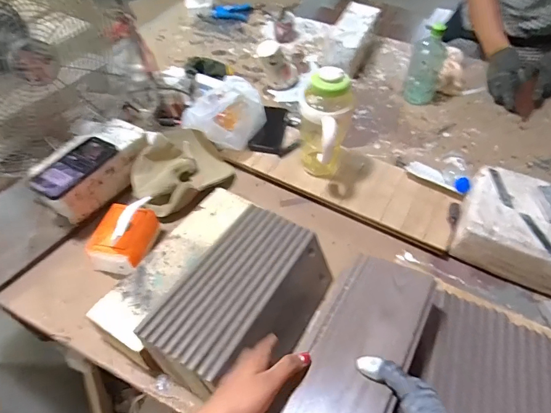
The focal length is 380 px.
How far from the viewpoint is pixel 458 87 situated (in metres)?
1.104

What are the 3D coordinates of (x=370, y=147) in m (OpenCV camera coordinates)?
(0.252, -0.156, 1.010)

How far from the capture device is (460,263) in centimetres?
76.1

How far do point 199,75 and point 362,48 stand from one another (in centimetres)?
50.5

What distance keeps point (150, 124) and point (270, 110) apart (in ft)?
1.086

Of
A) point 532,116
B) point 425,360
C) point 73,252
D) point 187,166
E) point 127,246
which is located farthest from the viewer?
point 532,116

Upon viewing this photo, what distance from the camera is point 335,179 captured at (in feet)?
2.831

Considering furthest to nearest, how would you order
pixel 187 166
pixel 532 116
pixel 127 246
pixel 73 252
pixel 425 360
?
pixel 532 116, pixel 187 166, pixel 73 252, pixel 127 246, pixel 425 360

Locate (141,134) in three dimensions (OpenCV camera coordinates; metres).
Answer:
(-0.296, -0.158, 0.830)

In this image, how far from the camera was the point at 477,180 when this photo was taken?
794mm

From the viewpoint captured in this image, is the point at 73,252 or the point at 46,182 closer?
the point at 46,182

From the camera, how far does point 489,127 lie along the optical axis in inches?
41.93

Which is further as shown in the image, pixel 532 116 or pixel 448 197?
pixel 532 116

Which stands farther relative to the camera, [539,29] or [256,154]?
[539,29]

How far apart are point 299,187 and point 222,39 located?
0.762 meters

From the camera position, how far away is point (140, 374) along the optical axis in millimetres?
589

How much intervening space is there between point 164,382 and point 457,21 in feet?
4.628

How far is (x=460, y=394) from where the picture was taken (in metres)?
0.498

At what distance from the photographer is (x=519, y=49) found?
3.868 feet

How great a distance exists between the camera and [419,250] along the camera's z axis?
0.791m

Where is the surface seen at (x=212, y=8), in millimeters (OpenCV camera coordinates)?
(-230, -725, 1389)

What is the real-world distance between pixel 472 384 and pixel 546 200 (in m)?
0.420

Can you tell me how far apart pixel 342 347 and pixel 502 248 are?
41.5 centimetres
